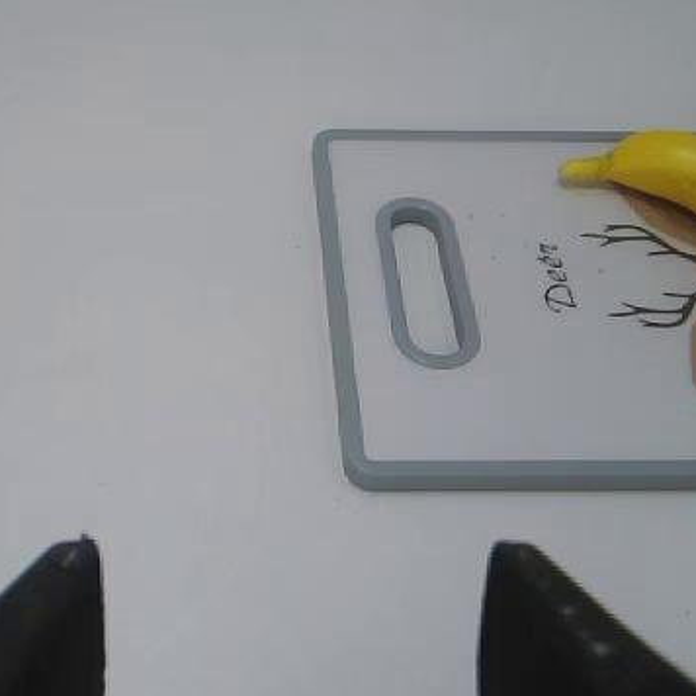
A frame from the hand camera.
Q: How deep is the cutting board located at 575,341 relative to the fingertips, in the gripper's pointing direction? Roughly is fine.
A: That'd be 315 millimetres.
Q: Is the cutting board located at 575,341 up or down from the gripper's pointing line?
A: Move down.
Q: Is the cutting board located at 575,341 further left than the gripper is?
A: no
